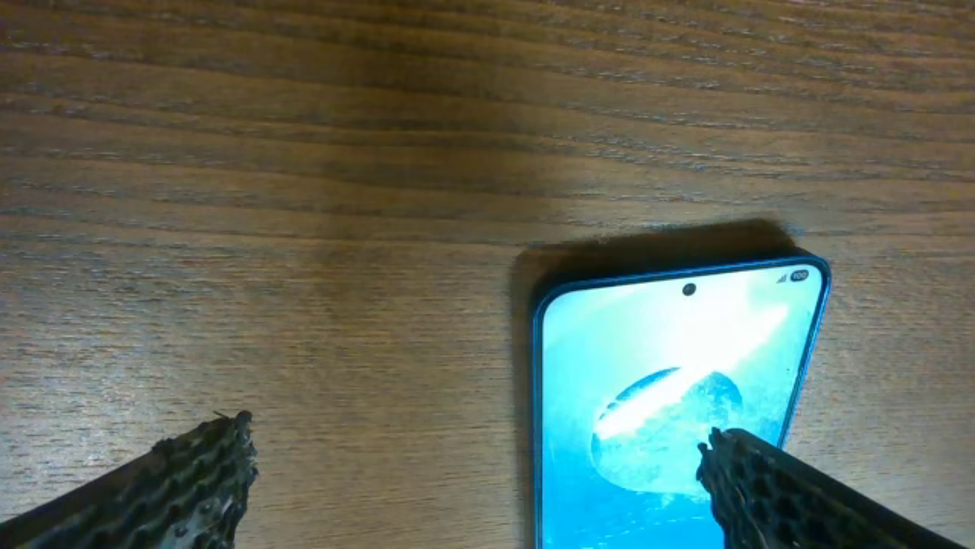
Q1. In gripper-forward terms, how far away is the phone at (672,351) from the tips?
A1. Around 3.3 centimeters forward.

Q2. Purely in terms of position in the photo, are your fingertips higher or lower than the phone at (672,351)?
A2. In the photo, the fingertips appear lower than the phone at (672,351).

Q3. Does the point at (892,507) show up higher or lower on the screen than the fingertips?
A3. In the picture, the point at (892,507) appears lower than the fingertips.

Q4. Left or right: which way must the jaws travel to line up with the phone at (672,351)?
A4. Right!

